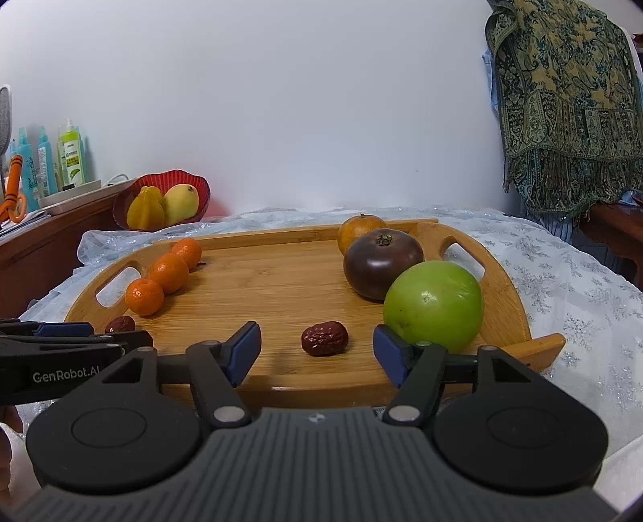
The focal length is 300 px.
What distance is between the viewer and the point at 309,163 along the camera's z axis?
666 mm

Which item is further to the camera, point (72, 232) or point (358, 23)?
point (358, 23)

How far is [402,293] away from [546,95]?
641mm

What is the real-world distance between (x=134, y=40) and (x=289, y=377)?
90.5 cm

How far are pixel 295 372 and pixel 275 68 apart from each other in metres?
0.654

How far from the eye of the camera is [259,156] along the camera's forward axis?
664 mm

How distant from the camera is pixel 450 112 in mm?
597

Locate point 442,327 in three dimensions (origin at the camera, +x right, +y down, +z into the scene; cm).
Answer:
(6.2, 3.5, 13.9)

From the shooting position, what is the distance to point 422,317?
143mm

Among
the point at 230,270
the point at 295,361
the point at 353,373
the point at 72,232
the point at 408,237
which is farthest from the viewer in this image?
the point at 72,232

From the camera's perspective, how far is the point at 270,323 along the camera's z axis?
21.9 centimetres

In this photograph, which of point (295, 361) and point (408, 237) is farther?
point (408, 237)

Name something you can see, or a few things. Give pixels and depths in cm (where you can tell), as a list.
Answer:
- large green apple-like fruit (434, 303): 14.2 cm
- duller orange mandarin (359, 233)
- round dark purple fruit (381, 263): 21.7 cm
- red scalloped bowl (160, 201): 49.7 cm

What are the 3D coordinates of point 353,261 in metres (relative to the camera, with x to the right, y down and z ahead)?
(0.027, 0.003, 0.233)

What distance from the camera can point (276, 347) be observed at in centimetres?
19.3

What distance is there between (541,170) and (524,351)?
0.529 metres

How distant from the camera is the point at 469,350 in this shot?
0.552 feet

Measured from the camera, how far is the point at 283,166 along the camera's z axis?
0.672m
